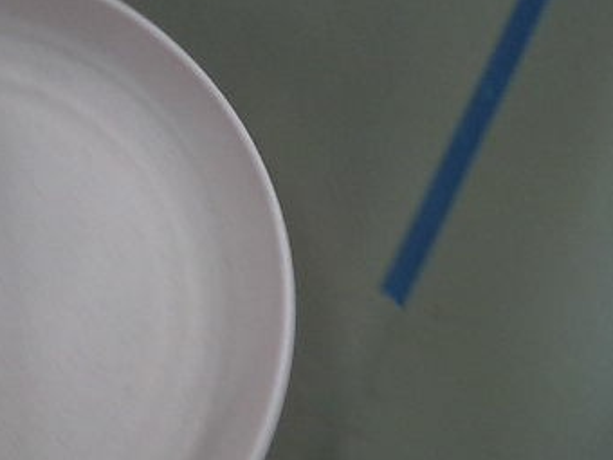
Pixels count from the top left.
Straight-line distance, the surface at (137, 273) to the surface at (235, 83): 0.070 m.
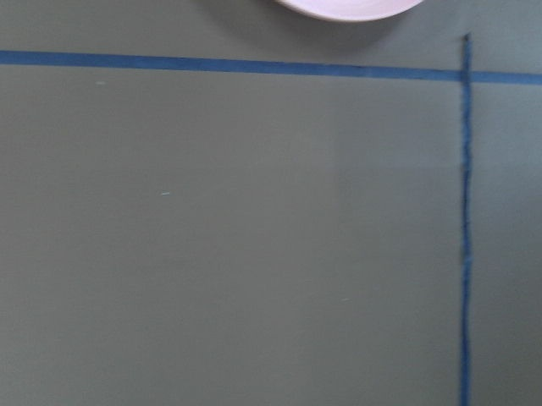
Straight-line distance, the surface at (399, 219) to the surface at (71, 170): 0.257 m.
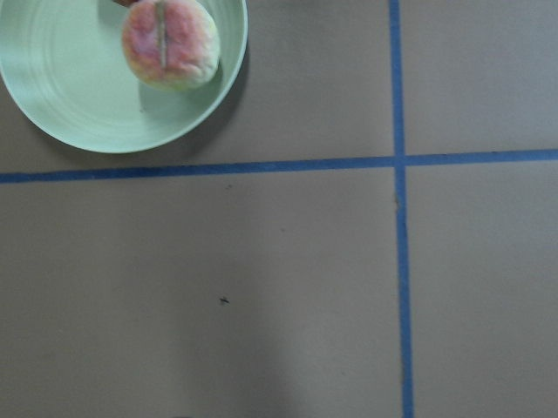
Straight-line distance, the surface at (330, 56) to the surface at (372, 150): 0.096 m.
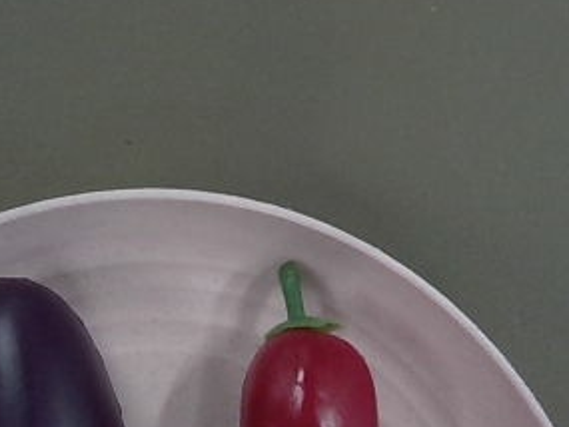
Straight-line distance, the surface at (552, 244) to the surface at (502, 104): 0.045 m.
